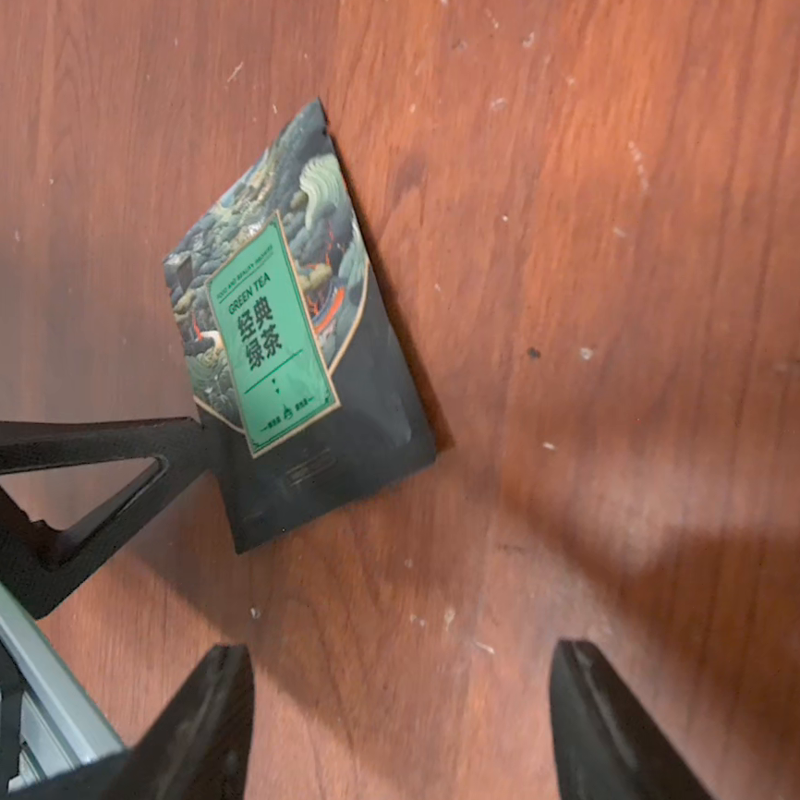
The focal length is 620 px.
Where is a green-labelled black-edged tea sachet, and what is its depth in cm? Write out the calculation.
Pixel: (301, 382)
Endpoints: (231, 186), (339, 506)
Span in the image = √((339 − 231)² + (506 − 186)²) = 338 px
Physical span ≈ 8.7 cm
Distance from the camera = focal length × physical span / span in the image = 620 × 8.7 / 338 = 16.0 cm
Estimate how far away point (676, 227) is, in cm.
10.1
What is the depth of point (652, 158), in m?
0.10
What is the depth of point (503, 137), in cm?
12.0
